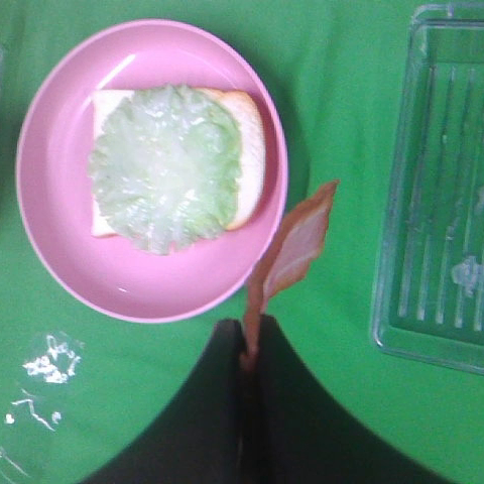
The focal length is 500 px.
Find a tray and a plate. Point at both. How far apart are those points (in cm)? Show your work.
Tray: pixel (478, 192), depth ≈ 31.4 cm
Plate: pixel (44, 171), depth ≈ 39.0 cm
Offset in the image plane ≈ 29.8 cm
Depth offset = 39.0 − 31.4 = 7.6 cm
Distance = √(offset in the image plane² + depth offset²) = √(29.8² + 7.6²) = 30.8 cm
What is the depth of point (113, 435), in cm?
38.7
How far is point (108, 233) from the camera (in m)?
0.363
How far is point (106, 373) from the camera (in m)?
0.390
